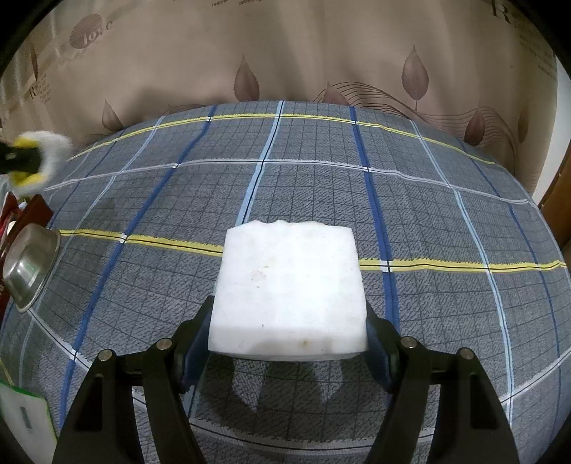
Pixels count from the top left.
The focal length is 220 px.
Compute the depth of the blue-grey checked bedcover at (445, 221) in camera coordinates. Measure in cm. A rough figure will do. Its depth is about 16 centimetres.
From the camera, how far is the spot at pixel (406, 280)? Measure in cm. A rough figure will do. About 13 centimetres from the camera.
The white foam block at (289, 285) is how far from the camera? Measure in cm. A rough figure will do. Approximately 10 centimetres.
